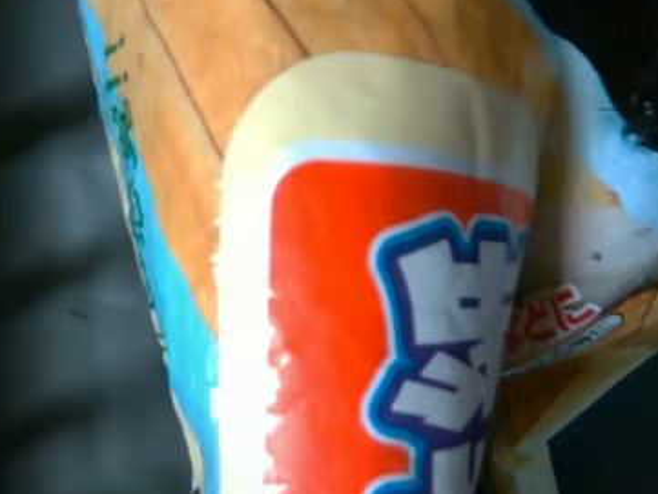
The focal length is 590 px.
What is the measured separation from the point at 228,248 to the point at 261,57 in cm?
2.0

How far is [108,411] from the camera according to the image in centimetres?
14.1

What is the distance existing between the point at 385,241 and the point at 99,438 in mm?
112

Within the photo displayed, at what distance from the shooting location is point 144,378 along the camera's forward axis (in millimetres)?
138

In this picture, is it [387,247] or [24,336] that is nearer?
[387,247]

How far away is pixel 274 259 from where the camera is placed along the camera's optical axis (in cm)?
6.2

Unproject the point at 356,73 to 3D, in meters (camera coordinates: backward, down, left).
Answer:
(-0.060, -0.018, -0.003)

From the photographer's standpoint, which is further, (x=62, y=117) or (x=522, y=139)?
(x=62, y=117)

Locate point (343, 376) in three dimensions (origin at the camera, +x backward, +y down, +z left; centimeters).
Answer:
(-6.3, 1.3, -0.1)

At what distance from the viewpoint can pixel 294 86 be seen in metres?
0.060

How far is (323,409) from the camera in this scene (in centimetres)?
6.3

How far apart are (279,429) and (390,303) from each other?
18 mm

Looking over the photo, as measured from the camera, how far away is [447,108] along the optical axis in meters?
0.062

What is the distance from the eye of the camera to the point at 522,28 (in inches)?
2.63

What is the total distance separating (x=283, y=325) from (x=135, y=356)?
0.086m

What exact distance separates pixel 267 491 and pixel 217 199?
31mm

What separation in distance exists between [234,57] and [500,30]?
30mm

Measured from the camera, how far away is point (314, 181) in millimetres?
61

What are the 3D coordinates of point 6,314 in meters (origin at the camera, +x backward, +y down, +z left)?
(-0.139, 0.016, 0.076)

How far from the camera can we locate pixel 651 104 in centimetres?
7.1

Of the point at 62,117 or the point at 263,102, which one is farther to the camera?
the point at 62,117
